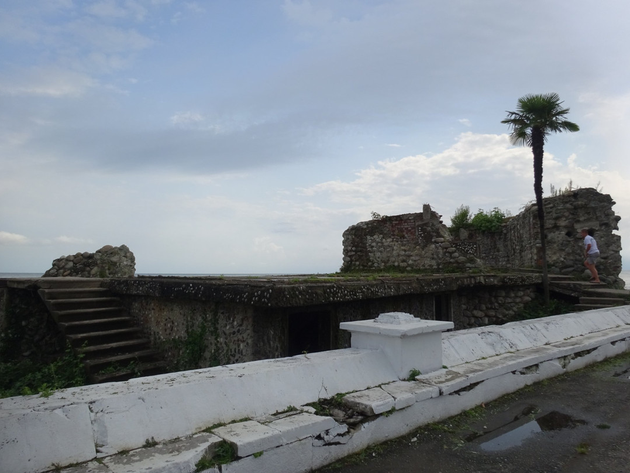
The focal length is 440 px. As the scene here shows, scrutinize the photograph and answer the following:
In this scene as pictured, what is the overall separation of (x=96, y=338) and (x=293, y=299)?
144 inches

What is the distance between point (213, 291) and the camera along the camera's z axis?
5716 millimetres

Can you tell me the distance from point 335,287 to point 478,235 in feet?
46.9

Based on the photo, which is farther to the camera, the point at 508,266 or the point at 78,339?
the point at 508,266

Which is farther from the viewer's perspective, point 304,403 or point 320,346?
point 320,346

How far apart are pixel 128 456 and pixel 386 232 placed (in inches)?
451

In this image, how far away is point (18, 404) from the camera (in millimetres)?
2249

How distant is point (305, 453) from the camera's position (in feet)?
8.30

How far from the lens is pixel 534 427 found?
343 cm

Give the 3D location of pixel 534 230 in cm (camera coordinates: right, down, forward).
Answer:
(707, -19, 1404)

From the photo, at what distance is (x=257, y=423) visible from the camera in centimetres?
256

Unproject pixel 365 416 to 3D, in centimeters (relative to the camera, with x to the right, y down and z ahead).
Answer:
(34, 121, 293)

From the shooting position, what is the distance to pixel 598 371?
17.3 ft

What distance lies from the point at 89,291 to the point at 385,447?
6.72 metres

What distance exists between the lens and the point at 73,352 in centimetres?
632

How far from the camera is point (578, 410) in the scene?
152 inches

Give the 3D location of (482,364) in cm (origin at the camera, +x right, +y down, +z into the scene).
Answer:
(162, 123, 420)

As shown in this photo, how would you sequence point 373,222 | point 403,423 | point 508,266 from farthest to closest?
point 508,266
point 373,222
point 403,423

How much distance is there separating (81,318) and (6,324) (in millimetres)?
1631

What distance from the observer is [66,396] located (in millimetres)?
2378

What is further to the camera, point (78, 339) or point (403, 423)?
point (78, 339)

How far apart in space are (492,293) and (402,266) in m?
3.11

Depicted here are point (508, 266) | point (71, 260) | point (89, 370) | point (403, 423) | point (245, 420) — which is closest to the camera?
point (245, 420)
